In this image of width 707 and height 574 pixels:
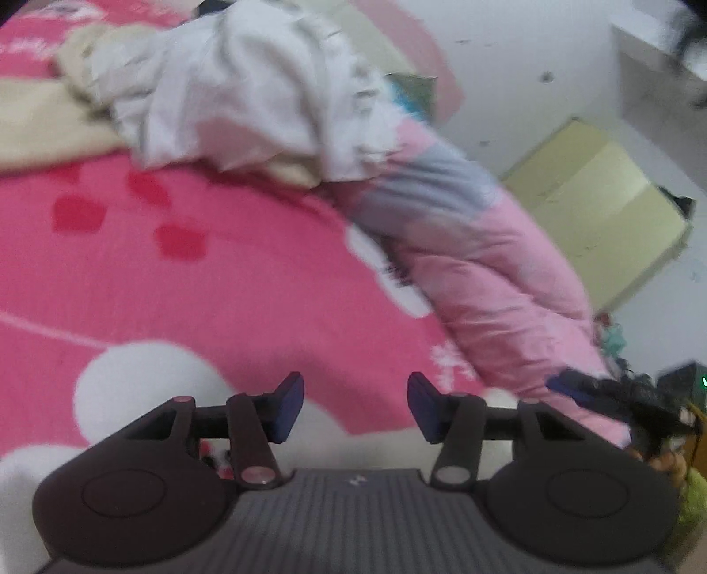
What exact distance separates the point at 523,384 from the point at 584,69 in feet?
7.171

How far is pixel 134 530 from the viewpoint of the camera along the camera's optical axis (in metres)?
0.036

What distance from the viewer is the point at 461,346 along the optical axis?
473 millimetres

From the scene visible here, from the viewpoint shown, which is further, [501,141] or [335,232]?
[501,141]

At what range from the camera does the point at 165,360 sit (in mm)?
166

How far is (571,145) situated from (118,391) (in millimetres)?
2325

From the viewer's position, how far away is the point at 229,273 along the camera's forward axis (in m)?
0.251

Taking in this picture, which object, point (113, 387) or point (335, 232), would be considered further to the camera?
point (335, 232)

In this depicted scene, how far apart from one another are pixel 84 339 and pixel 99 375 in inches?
0.87

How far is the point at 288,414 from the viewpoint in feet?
0.336

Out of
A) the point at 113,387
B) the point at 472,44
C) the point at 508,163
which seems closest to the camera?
the point at 113,387

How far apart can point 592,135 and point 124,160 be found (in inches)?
91.43

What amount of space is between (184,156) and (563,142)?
2198mm

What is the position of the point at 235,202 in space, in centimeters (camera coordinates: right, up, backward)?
(-12.5, 10.0, -32.1)

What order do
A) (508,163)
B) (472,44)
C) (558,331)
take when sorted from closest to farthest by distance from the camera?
(558,331) → (472,44) → (508,163)

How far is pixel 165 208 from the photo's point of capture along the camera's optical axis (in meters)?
0.237

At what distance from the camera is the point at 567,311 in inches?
20.66

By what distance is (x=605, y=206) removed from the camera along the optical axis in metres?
1.385

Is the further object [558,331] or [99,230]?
[558,331]

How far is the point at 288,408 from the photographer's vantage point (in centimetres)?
10.5

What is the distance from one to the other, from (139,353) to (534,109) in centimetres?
213.7

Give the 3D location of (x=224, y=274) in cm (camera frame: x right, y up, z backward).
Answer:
(-10.3, 1.8, -24.7)

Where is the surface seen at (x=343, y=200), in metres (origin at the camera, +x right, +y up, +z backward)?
(-0.018, 0.143, -0.476)
